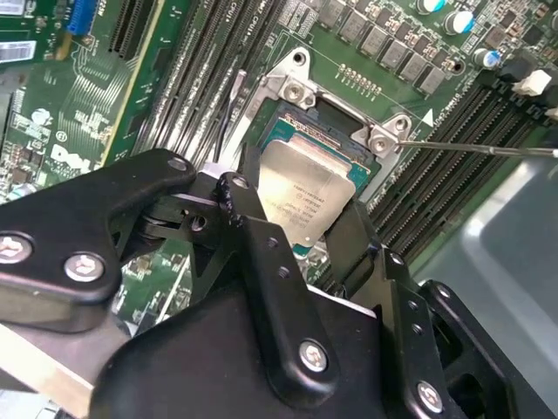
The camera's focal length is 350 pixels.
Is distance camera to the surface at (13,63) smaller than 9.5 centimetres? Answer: No.
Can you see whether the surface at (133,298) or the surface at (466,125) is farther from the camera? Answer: The surface at (133,298).
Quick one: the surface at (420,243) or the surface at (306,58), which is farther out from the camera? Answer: The surface at (420,243).
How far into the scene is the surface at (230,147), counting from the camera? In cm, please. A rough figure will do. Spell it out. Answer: Seventeen centimetres.
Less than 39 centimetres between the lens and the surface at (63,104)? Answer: Yes.
